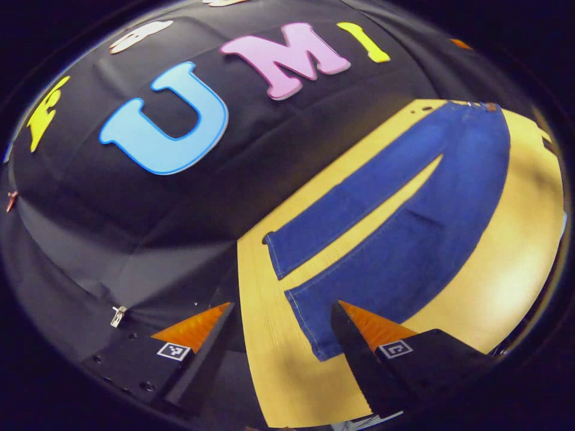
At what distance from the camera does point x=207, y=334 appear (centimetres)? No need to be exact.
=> 8 cm
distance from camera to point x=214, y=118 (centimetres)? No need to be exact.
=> 46 cm
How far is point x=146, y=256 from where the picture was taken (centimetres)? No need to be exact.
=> 51 cm
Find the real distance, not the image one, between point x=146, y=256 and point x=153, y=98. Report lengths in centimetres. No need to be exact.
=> 58 cm
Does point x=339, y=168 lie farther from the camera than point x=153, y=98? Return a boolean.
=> true
